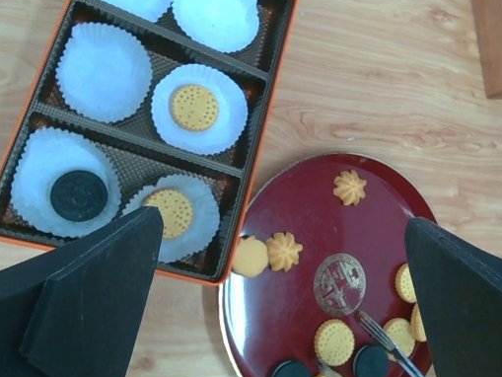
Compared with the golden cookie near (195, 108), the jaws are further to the right in the image.
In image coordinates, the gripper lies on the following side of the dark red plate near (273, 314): right.
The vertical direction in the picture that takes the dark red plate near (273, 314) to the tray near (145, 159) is up.
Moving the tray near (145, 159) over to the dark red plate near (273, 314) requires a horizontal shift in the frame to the right.
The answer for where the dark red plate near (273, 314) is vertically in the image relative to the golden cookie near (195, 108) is down.
